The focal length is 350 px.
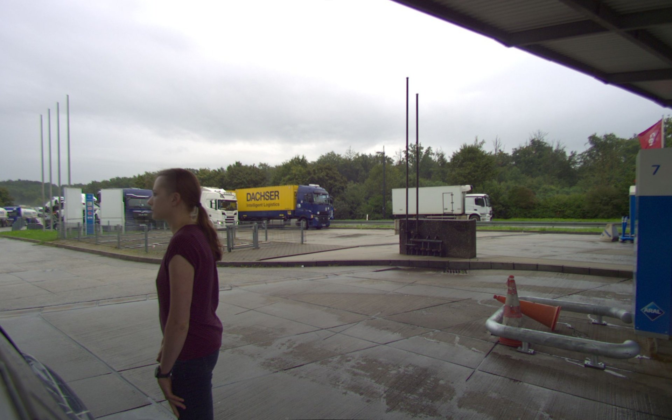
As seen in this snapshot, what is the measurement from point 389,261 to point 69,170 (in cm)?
2612

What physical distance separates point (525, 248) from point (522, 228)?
1164 cm

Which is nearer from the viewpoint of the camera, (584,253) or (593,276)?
(593,276)

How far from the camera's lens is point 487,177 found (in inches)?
1654

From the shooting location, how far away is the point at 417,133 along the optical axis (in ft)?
33.4

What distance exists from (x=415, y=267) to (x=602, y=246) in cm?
993

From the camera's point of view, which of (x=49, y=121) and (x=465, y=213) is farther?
(x=465, y=213)

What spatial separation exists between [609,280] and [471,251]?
302 centimetres

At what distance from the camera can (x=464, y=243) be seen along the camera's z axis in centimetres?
958

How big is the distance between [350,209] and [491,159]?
20448 millimetres

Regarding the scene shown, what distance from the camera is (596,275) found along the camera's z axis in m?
7.66

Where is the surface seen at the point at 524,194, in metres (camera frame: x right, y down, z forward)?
(22.31, -1.67, 40.21)

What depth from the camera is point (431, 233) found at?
1017 cm

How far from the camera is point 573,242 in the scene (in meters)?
15.8

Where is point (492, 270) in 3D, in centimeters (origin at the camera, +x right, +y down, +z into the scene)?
(402, 147, 866)

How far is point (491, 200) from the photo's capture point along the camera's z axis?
40.0 metres

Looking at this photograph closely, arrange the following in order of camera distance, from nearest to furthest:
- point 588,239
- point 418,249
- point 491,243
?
point 418,249 → point 491,243 → point 588,239

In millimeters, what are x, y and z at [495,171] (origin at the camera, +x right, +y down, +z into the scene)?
(20224, -4456, 42992)

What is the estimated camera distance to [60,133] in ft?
87.8

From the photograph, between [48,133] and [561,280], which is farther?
[48,133]

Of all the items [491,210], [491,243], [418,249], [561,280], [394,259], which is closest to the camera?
[561,280]

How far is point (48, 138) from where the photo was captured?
2824 centimetres

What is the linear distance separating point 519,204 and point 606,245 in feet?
94.8
